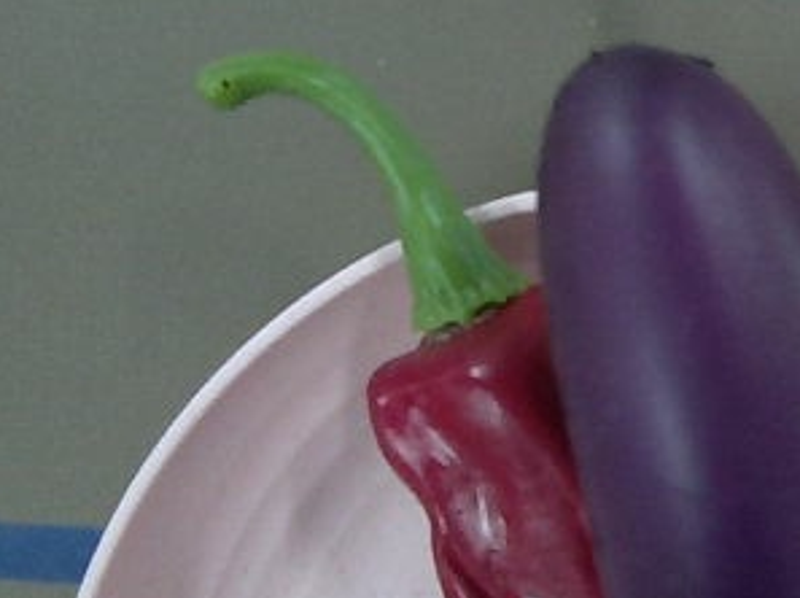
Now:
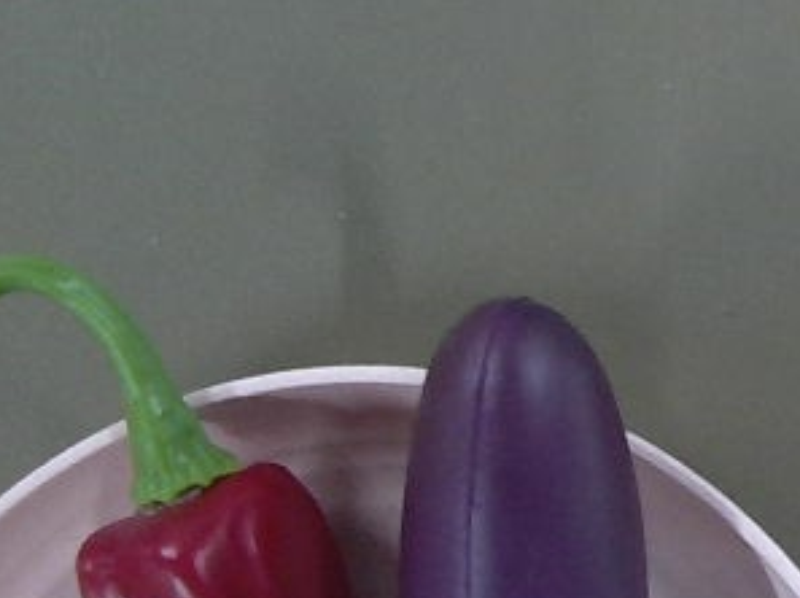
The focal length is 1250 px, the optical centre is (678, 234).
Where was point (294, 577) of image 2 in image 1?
hidden
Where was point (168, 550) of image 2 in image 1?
[478, 372]
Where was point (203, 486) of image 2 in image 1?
[499, 304]
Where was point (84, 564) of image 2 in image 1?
[378, 398]
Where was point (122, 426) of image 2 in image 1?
[389, 250]
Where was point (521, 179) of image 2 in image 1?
out of view
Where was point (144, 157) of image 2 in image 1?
out of view
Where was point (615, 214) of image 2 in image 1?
out of view
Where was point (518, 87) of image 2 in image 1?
out of view
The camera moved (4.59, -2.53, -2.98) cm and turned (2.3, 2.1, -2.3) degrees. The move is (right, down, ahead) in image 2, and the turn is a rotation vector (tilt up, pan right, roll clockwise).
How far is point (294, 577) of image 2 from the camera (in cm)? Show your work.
Same point in image 1: hidden, so can't triangulate
Estimated depth ≈ 20.8 cm
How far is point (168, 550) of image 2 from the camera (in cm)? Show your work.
Same point in image 1: (478, 372)
Lens distortion: small
Without the rotation = (478, 372) rotated by (-2.3, -2.1, 2.3) degrees = (423, 415)
Shift in x = 423 − 168 = 255 px
Pixels from centre = 423 − 678 = -255 px
Depth = (focal length × move right − pixels from centre × move ahead) / shift = (1250 × 4.59 − (-255) × (-2.98)) / 255 = (5737.5 − 759.9) / 255 = 4977.6 / 255 = 19.5 cm
